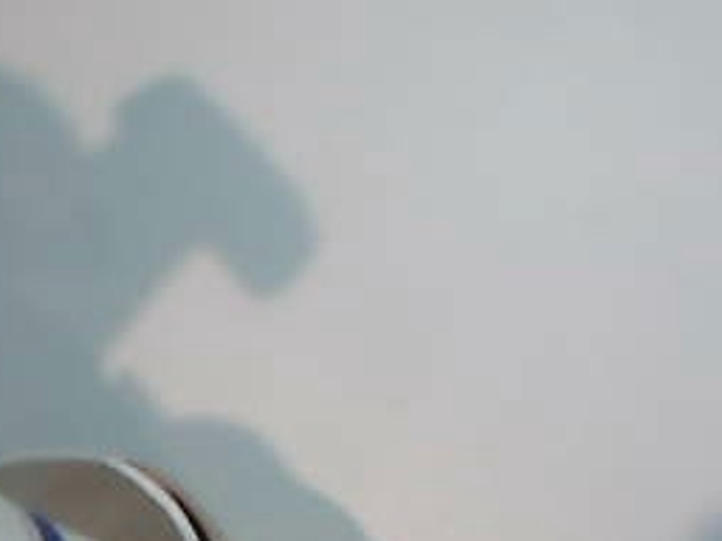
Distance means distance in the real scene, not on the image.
* **distance between the spot at pixel x=258, y=339 and the spot at pixel x=218, y=497:** 1.8 in
* **range to the spot at pixel x=455, y=333:** 13.6 in
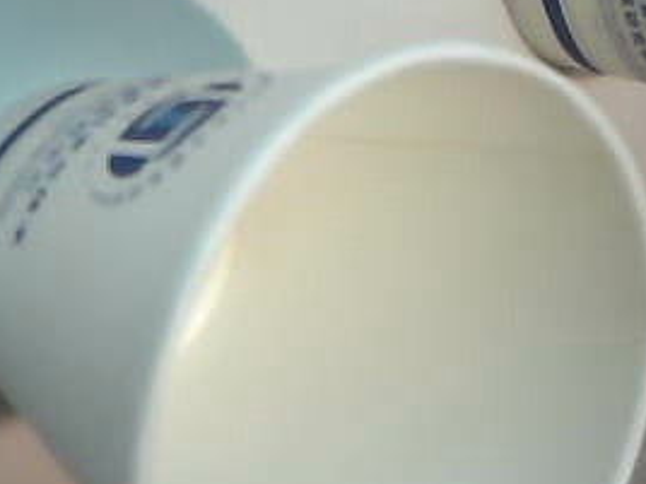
* **distance between the spot at pixel x=90, y=282 and the spot at pixel x=242, y=285:** 2.8 in
* **range to the spot at pixel x=271, y=246:** 7.2 in
